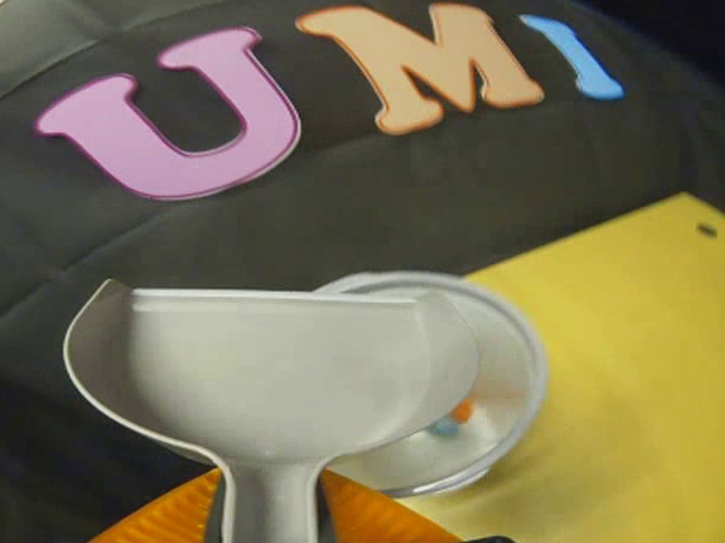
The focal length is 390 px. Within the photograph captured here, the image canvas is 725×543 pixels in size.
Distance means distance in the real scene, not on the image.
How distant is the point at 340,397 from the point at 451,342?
6.0 cm

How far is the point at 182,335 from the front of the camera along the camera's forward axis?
0.546 ft

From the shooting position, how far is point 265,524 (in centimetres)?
8.7

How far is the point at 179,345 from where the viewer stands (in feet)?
0.535

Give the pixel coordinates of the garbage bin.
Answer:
[510, 314]

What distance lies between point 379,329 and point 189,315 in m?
0.096

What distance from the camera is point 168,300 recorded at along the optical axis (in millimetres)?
179

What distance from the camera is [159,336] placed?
164mm

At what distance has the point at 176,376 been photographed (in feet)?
0.496

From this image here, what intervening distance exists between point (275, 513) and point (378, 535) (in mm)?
34

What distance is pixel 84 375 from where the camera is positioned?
0.121 meters

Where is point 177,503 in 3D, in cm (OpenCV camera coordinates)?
(-5.1, 7.5, 8.2)

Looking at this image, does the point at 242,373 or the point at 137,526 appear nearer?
the point at 137,526

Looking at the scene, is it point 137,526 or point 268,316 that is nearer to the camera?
point 137,526

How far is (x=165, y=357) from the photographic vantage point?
157 millimetres

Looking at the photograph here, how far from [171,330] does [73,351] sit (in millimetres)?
51

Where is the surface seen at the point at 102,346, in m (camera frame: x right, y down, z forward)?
(-0.121, 0.037, 0.147)
